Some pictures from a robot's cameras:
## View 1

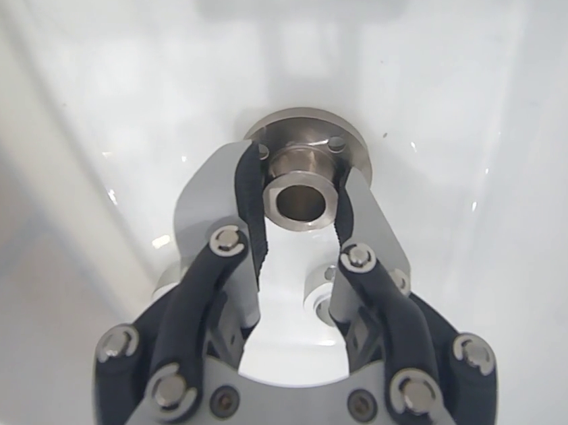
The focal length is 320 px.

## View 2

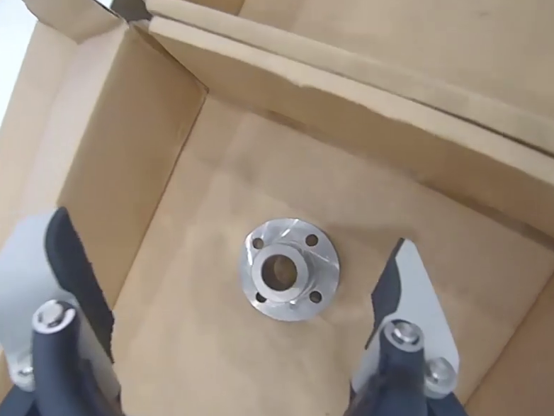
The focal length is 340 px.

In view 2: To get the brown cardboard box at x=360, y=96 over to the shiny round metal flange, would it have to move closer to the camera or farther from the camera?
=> farther
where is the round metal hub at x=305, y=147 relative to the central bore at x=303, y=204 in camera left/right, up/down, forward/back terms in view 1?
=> right: 0.001 m, then up: 0.022 m, then back: 0.002 m
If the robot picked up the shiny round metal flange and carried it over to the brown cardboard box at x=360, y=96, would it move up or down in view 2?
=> up
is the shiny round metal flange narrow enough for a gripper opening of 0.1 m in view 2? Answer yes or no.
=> yes
